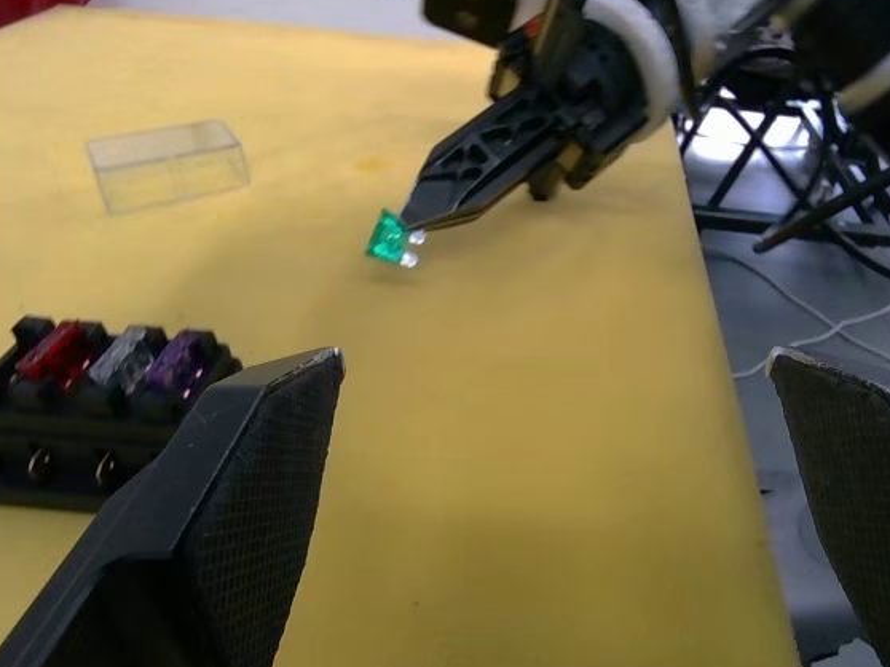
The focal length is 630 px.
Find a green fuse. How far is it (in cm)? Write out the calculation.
Location: (388, 238)
Opposite edges: (389, 262), (403, 225)
Size in pixels = sqrt((403 - 389)^2 + (262 - 225)^2) = 40 px
True size: about 1.5 cm
Distance from the camera = focal length * true size / size in pixels = 630 * 1.5 / 40 = 23.6 cm
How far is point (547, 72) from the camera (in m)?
0.242
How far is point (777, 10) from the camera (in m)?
0.268
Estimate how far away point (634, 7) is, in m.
0.234
